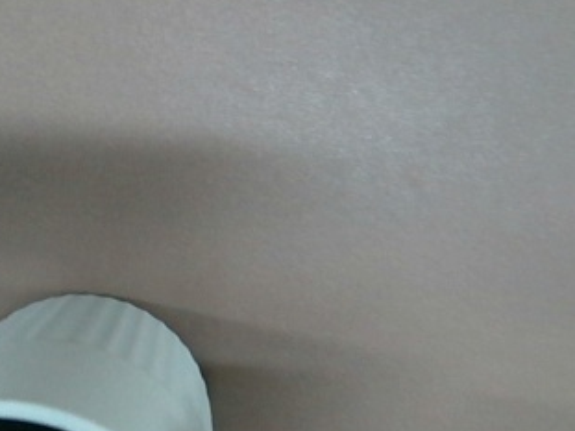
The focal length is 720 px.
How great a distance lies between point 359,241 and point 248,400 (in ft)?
0.191

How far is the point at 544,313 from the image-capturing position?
221 mm

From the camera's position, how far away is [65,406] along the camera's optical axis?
0.124 metres

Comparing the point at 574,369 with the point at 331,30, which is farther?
the point at 574,369

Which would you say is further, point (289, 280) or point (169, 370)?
point (289, 280)

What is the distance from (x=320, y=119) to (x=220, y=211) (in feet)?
0.128

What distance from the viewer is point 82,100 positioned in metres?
0.199

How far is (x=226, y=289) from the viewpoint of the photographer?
0.689 ft

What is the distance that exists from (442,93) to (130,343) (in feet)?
0.368

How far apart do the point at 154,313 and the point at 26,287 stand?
38 mm

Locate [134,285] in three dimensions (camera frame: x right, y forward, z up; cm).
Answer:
(-4.5, 20.7, -2.1)

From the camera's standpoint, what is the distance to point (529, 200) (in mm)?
216

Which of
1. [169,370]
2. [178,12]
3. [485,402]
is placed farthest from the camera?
[485,402]

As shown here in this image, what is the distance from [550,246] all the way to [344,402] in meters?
0.076

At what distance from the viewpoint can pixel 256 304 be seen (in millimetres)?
211

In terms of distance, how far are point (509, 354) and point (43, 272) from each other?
0.141 metres

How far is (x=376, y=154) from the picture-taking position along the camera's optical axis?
21.0 cm

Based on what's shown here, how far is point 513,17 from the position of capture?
8.22 inches

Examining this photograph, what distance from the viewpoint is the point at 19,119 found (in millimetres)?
198

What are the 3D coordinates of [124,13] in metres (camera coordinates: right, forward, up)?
(-0.046, 0.197, 0.057)

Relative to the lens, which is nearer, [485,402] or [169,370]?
[169,370]

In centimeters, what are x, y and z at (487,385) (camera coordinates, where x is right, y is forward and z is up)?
(6.0, 22.2, -5.1)

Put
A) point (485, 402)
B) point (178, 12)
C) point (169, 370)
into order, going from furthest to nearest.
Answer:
point (485, 402)
point (178, 12)
point (169, 370)
